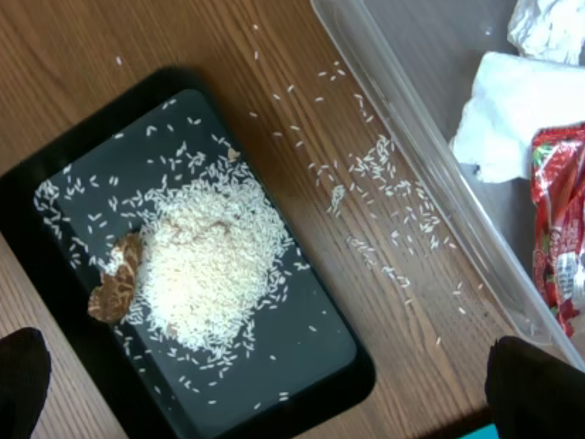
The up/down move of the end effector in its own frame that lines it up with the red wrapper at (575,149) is 1.3 inches down.
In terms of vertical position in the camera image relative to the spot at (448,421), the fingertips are further up.
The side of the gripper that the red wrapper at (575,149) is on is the right.
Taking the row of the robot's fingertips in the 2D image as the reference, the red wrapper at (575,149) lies above it.
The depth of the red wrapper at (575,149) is 11.7 inches.
